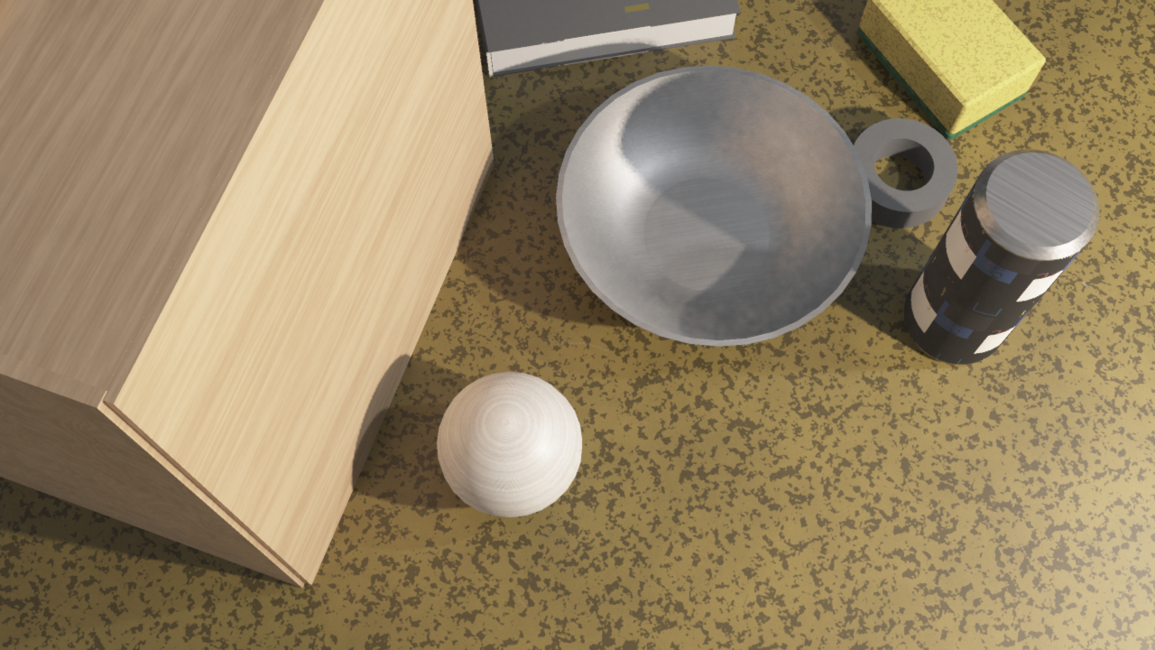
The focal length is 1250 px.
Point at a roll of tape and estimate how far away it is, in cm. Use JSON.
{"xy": [919, 152], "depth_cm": 67.5}
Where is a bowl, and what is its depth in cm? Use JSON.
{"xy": [714, 206], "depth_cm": 67.2}
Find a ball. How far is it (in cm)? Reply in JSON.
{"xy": [509, 444], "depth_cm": 55.6}
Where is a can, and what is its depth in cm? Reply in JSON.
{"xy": [1000, 255], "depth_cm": 52.9}
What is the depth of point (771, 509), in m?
0.613
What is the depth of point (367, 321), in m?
0.553
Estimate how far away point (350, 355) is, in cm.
54.4
